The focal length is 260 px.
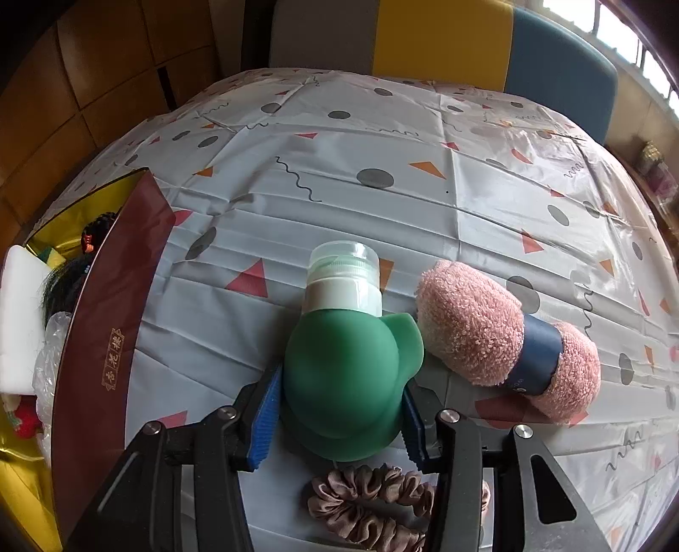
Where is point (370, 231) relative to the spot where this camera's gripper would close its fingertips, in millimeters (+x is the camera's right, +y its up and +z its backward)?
(21, 80, -39)

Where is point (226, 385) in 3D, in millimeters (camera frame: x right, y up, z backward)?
(-55, -44, -117)

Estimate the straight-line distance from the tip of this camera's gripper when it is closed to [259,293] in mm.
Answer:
61

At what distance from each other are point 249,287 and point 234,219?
0.063 m

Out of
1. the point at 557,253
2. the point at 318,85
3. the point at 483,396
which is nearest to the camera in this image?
the point at 483,396

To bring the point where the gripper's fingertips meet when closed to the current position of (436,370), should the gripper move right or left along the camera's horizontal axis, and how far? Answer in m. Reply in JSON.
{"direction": "right", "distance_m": 0.049}

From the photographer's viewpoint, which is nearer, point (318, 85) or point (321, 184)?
point (321, 184)

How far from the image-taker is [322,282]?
0.366 ft

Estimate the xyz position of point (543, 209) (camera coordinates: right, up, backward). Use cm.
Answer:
(21.1, 9.0, -19.4)

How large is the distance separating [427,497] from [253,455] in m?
0.069

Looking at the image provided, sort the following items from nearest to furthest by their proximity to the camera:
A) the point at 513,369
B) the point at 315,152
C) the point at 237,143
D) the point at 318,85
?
the point at 513,369
the point at 315,152
the point at 237,143
the point at 318,85

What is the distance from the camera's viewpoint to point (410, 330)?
0.096 meters

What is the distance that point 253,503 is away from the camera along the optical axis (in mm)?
87

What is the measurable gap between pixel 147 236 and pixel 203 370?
0.104 meters

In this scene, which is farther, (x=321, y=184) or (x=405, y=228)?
(x=321, y=184)

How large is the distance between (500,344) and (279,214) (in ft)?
0.518

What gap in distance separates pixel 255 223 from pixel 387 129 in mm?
218

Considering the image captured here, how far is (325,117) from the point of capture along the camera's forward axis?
289 millimetres

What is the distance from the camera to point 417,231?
170 millimetres

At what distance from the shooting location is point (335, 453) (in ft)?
0.297

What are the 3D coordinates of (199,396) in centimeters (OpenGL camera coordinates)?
(-7.0, -5.1, -11.3)

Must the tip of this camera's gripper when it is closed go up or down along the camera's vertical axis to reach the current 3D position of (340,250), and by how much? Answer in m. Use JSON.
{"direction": "up", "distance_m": 0.058}

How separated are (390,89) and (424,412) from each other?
47.9cm

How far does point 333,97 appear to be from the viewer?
0.315 m

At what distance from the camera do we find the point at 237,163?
0.217 m

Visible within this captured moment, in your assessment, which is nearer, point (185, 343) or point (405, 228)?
point (185, 343)

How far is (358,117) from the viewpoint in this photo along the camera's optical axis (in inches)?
11.40
